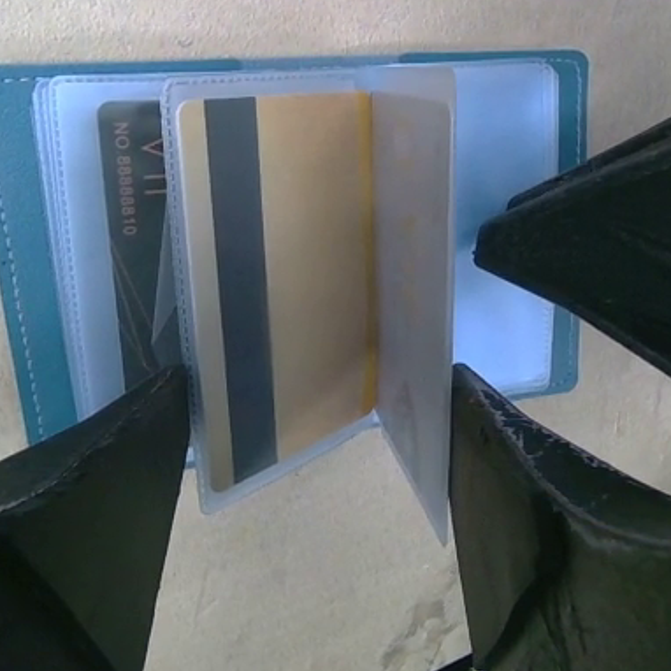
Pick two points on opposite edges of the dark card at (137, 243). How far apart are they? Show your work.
Real size ≈ 1.2 cm
Endpoints: (111, 246), (162, 241)
Apparent size = √((162 − 111)² + (246 − 241)²) = 51 px
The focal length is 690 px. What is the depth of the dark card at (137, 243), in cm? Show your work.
Distance from the camera = focal length × real size ÷ apparent size = 690 × 1.2 ÷ 51 = 16.2 cm
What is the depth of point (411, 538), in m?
0.219
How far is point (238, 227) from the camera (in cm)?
14.8
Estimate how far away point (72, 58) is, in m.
0.153
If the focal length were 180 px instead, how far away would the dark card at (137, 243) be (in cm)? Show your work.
Distance from the camera = focal length × real size ÷ apparent size = 180 × 1.2 ÷ 51 = 4.2 cm
